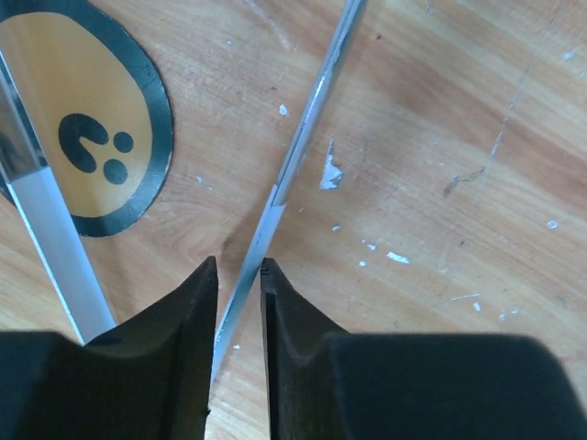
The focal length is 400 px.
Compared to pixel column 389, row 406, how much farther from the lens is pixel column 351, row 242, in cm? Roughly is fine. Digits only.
12
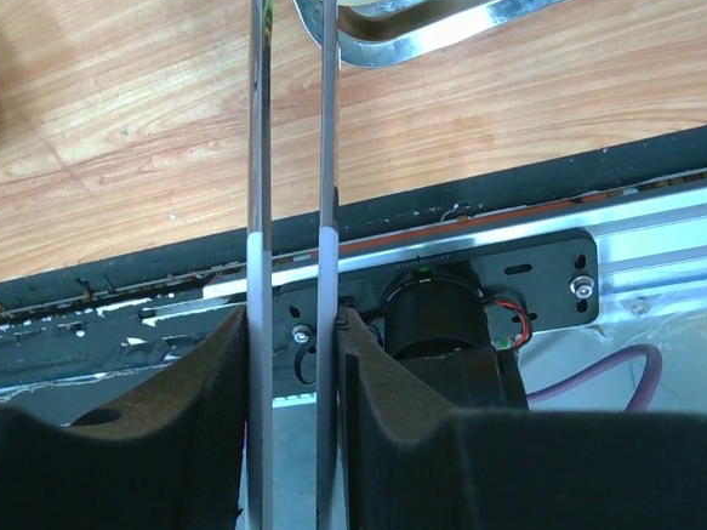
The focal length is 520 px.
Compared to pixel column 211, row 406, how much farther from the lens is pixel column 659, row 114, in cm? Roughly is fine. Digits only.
19
